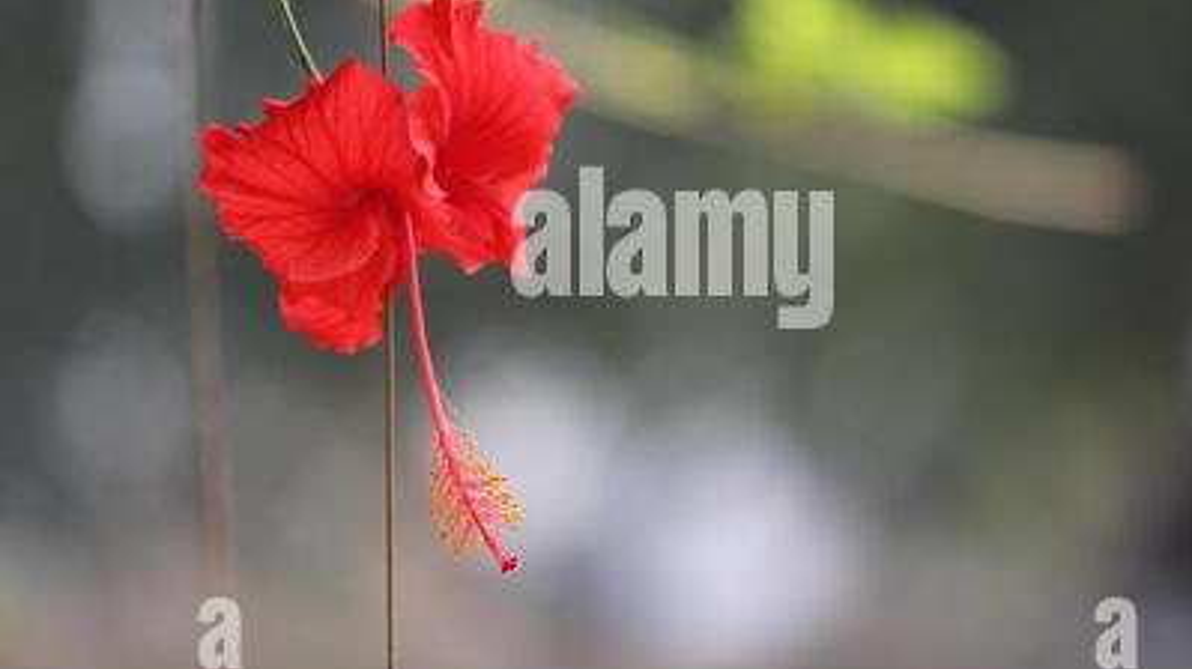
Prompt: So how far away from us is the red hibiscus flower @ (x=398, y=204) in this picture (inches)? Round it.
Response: Approx. 23 inches

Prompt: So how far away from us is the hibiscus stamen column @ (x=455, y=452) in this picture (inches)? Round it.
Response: Approx. 23 inches

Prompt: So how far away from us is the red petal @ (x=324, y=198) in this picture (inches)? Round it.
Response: Approx. 23 inches

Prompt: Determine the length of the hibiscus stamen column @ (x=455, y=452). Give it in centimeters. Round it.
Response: Approx. 9 centimeters

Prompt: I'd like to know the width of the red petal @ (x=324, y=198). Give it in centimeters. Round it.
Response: Approx. 5 centimeters

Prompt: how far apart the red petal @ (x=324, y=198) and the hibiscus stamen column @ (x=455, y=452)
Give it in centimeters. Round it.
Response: Approx. 7 centimeters

